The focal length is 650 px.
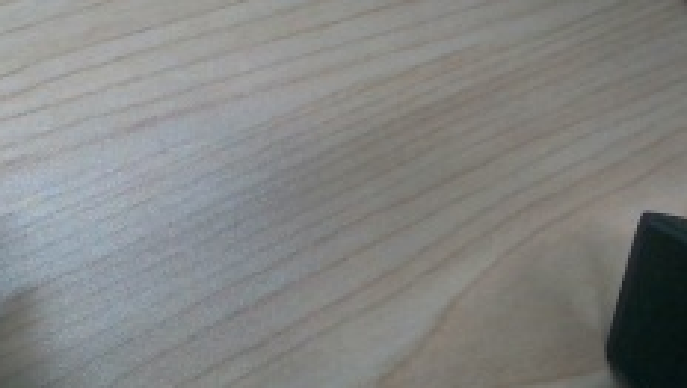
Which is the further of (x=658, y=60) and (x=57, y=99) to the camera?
(x=658, y=60)

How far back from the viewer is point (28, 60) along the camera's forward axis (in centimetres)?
11.3

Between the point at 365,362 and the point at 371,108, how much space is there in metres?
0.046

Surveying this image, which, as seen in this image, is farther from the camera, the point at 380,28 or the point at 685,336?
the point at 380,28

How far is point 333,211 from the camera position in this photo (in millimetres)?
109

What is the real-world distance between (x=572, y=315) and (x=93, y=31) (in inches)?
3.86

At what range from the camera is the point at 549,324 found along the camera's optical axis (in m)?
0.107

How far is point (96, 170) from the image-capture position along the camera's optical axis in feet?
0.347

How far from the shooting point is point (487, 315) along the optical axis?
106 millimetres

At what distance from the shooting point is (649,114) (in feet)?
0.419

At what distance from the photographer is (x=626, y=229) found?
116 mm

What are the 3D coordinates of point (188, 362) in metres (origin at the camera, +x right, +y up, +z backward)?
(-0.024, -0.026, -0.094)

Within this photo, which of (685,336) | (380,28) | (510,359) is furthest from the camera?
(380,28)

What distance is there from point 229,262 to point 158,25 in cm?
5.0

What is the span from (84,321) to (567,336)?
0.075m

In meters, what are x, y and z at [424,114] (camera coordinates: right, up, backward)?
(0.014, 0.014, -0.121)

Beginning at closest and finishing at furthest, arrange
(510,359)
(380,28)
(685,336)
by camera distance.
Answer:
(685,336), (510,359), (380,28)

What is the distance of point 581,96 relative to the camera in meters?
0.127

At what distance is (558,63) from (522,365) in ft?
0.192

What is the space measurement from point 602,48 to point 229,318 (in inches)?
3.47

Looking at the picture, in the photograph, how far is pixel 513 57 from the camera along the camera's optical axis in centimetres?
12.9

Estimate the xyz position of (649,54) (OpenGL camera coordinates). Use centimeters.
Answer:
(5.7, 2.6, -13.3)
